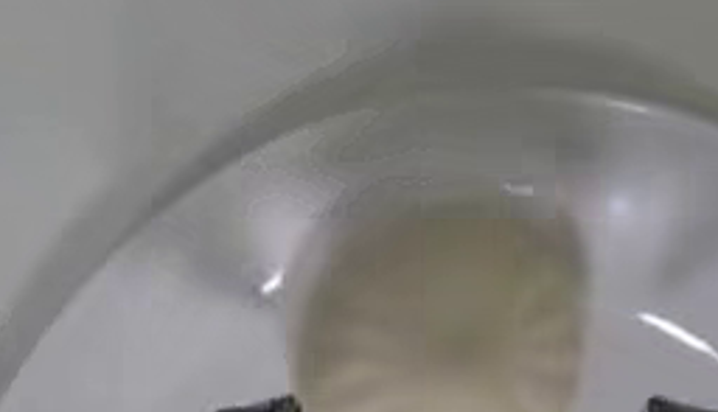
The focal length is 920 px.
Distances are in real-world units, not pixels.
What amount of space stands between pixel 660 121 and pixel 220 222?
4.97 inches

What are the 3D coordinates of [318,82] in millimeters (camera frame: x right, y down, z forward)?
(-12, -38, 283)

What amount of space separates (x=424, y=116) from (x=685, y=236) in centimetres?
8.3

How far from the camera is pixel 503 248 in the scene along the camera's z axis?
0.266 m

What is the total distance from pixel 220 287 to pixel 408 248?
5.4 centimetres

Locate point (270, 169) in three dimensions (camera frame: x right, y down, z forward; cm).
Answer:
(-2.4, -1.0, 25.8)

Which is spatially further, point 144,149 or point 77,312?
point 144,149

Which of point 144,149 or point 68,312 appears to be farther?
point 144,149

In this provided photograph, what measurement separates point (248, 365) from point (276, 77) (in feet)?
0.285

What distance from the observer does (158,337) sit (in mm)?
263

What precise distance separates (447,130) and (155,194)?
0.297ft

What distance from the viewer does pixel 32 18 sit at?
287mm

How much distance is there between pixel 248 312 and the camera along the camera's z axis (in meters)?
0.266

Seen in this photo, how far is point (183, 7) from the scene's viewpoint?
0.286 meters

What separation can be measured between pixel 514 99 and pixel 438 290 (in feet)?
0.195

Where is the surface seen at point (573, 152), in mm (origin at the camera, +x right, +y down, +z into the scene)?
(61, -15, 258)

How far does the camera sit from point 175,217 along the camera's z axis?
0.258m

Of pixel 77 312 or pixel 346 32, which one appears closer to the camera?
pixel 77 312

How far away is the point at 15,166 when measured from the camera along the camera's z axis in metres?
0.283

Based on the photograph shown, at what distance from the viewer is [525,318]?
0.268 metres

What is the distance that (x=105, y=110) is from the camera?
0.931 feet
